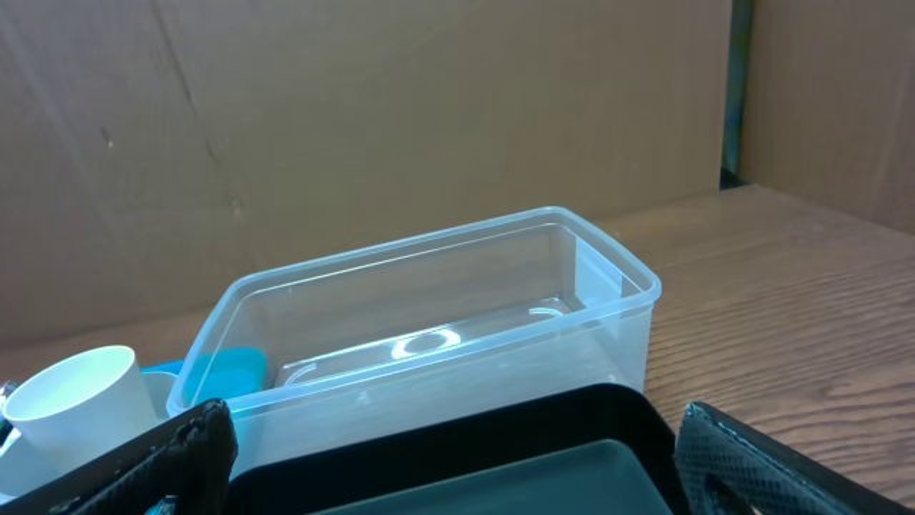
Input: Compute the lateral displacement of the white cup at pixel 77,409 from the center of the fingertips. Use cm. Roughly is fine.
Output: 24cm to the left
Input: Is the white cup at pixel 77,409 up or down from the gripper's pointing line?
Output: down
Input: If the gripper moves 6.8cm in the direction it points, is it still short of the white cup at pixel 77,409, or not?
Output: yes
